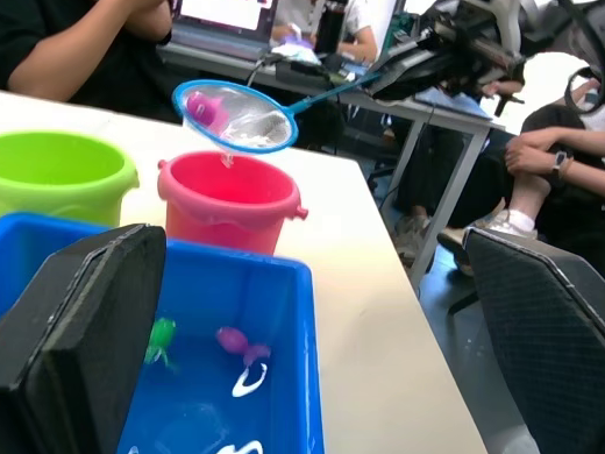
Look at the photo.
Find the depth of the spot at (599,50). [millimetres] 321 millimetres
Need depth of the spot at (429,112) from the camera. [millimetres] 1217 millimetres
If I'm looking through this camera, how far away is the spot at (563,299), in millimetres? 69 millimetres
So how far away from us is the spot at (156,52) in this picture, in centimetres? 104.5 centimetres
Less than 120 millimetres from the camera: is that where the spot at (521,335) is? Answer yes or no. yes
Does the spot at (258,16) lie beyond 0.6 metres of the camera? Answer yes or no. yes
